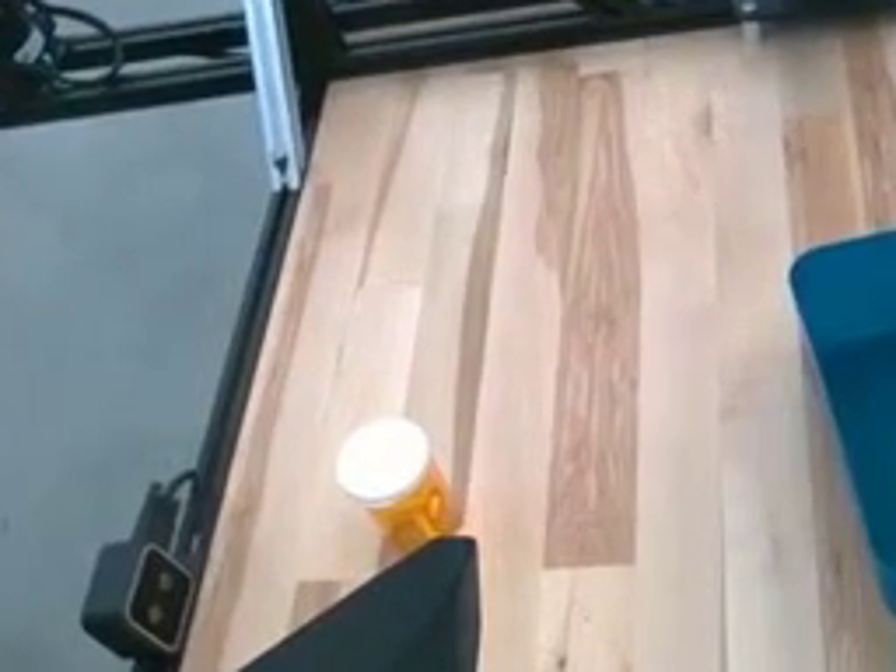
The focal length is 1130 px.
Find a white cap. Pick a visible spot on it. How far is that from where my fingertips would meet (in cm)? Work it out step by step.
Where the fingertips would meet: pixel (712, 589), depth ≈ 10.9 cm
White cap: pixel (390, 449), depth ≈ 54.9 cm
Ahead = object depth - fingertip depth = 54.9 - 10.9 = 44.0 cm
Right of the fingertips ≈ -11.3 cm
Down from the fingertips ≈ 0.7 cm
Total distance = sqrt(ahead^2 + right^2 + down^2) = sqrt(44.0^2 + (-11.3)^2 + 0.7^2) = 45.4 cm
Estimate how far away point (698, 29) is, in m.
0.804
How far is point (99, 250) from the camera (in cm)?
214.0
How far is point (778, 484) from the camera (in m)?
0.572
